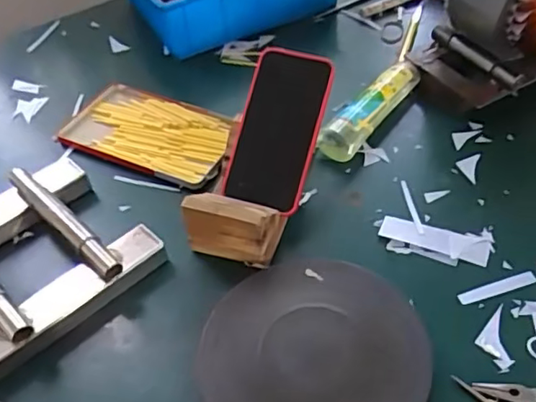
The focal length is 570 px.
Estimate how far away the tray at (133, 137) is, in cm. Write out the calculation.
Edges: (71, 119), (219, 172)
True span ≈ 18.6 cm
Span in the image = √((219 - 71)² + (172 - 119)²) = 157 px
Depth = focal length × true span / span in the image = 570 × 18.6 / 157 = 67.5 cm
